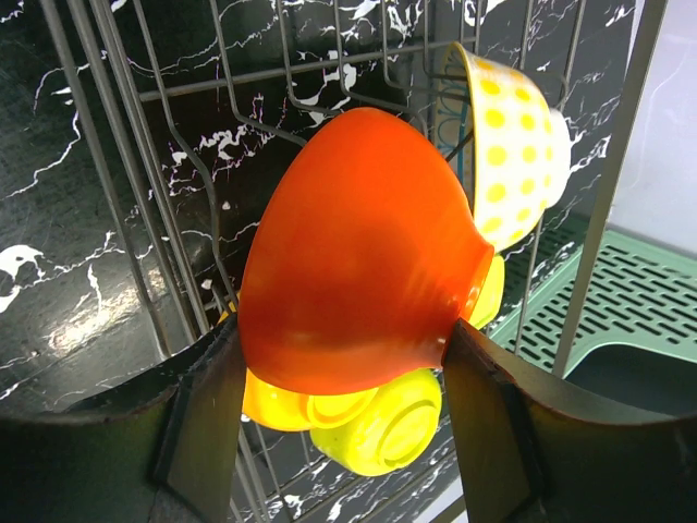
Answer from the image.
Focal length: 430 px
(1) How far is the orange bowl at (x=368, y=260) displaced sideways from the gripper fingers?
Solution: 0.6 cm right.
